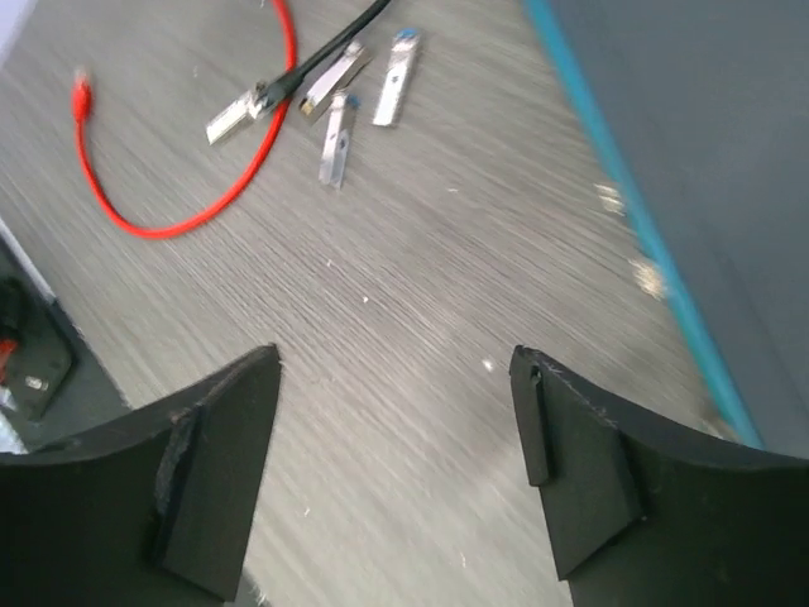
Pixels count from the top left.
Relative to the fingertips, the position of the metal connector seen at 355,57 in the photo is higher.
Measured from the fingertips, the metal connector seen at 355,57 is 227 millimetres away.
